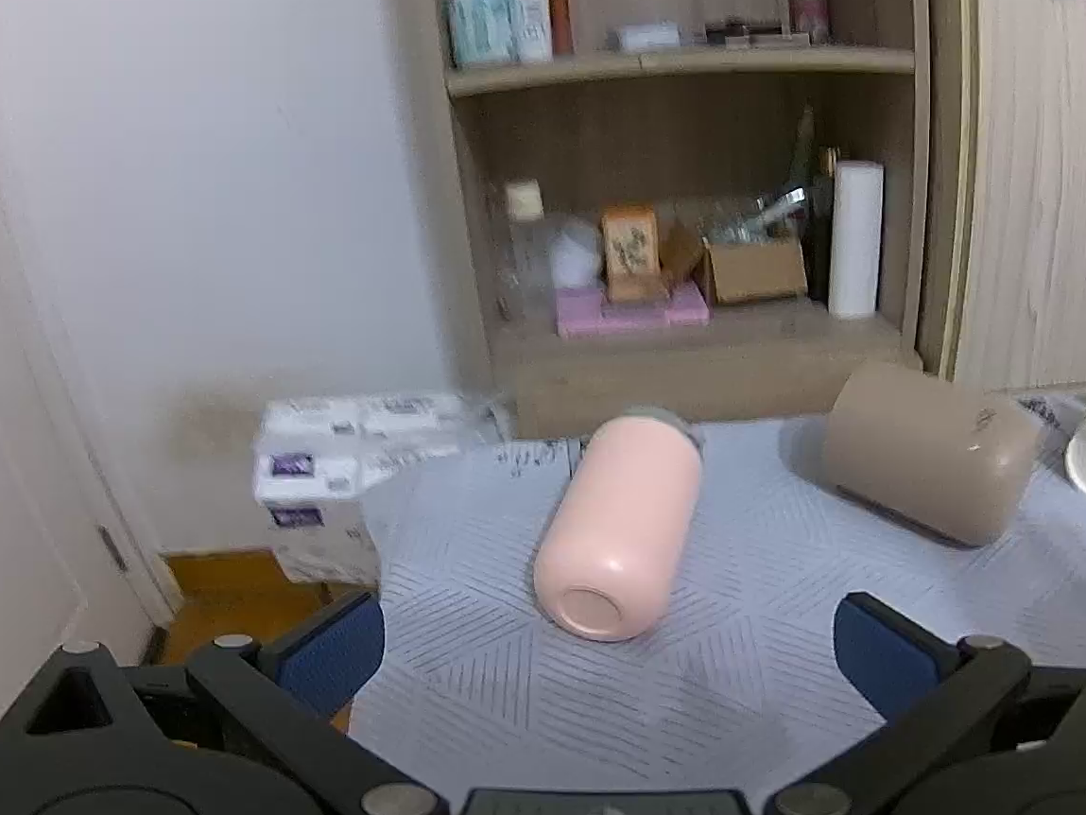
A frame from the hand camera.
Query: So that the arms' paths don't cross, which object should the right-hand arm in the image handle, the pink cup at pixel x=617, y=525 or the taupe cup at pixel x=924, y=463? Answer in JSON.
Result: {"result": "the taupe cup"}
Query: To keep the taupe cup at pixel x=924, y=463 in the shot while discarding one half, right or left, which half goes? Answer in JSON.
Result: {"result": "left"}
